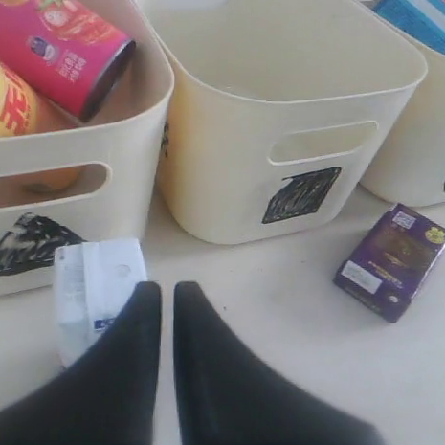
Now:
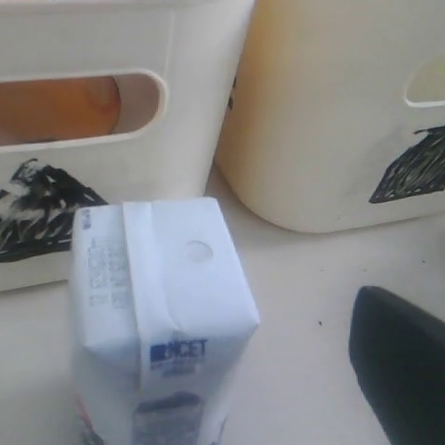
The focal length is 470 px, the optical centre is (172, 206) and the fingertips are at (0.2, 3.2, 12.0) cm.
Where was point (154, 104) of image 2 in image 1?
[103, 177]
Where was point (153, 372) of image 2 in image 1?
[95, 334]
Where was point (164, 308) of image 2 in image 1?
[102, 301]
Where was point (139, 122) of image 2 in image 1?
[94, 187]
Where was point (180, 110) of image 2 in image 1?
[120, 179]
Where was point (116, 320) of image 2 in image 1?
[77, 309]
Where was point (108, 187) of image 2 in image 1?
[77, 224]
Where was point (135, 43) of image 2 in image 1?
[89, 149]
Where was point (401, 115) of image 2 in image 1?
[269, 170]
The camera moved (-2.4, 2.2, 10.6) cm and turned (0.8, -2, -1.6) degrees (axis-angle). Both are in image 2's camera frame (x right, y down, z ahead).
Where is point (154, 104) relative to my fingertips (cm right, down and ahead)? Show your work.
In image 1: (103, 177)
Lens distortion: small
Corrected for the turn = (103, 177) rotated by (-0.8, 2, 1.6) degrees = (120, 182)
Parallax in y = 182 − 104 = 78 px
Pixels from centre = 182 − 206 = -24 px
Depth = (focal length × move down − pixels from centre × move ahead) ÷ parallax = (470 × 2.2 − (-24) × 10.6) ÷ 78 = (1034 − (-254.4)) ÷ 78 = 1288.4 ÷ 78 = 16.5 cm
Right of the camera = (x − centre x) × depth ÷ focal length = (154 − 172) × 16.5 ÷ 470 = -0.6 cm
Down from the camera = (y − centre y) × depth ÷ focal length = (104 − 206) × 16.5 ÷ 470 = -3.6 cm
Offset = (right, down, depth) − fingertips = (-0.6, -3.6, 16.5) − (0.2, 3.2, 12.0) = (-0.8, -6.8, 4.5) cm
Would closing now pinch that exact spot? no
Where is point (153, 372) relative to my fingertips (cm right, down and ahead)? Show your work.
In image 1: (95, 334)
Lens distortion: small
Corrected for the turn = (95, 334) rotated by (-0.8, 2, 1.6) degrees = (108, 338)
Parallax in x = 108 − 153 = -45 px
Pixels from centre = 108 − 172 = -64 px
Depth = (focal length × move right − pixels from centre × move ahead) ÷ parallax = (470 × (-2.4) − (-64) × 10.6) ÷ (-45) = (-1128 − (-678.4)) ÷ (-45) = -449.6 ÷ (-45) = 10.0 cm
Right of the camera = (x − centre x) × depth ÷ focal length = (153 − 172) × 10.0 ÷ 470 = -0.4 cm
Down from the camera = (y − centre y) × depth ÷ focal length = (372 − 206) × 10.0 ÷ 470 = 3.5 cm
Offset = (right, down, depth) − fingertips = (-0.4, 3.5, 10.0) − (0.2, 3.2, 12.0) = (-0.6, 0.3, -2.0) cm
Would closing now pinch that exact spot? yes
